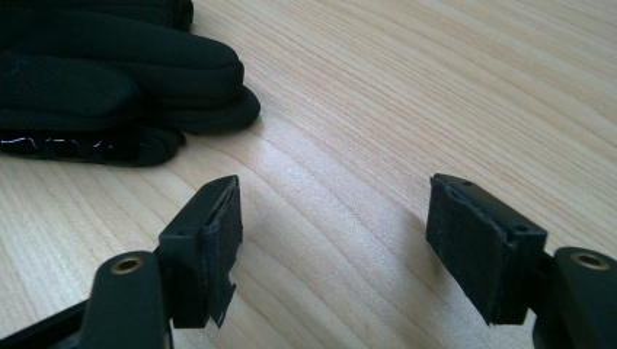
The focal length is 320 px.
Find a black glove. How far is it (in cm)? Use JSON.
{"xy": [114, 80], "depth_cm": 10.8}
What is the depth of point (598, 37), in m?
0.162
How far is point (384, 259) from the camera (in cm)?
10.4
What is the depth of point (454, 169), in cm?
12.2
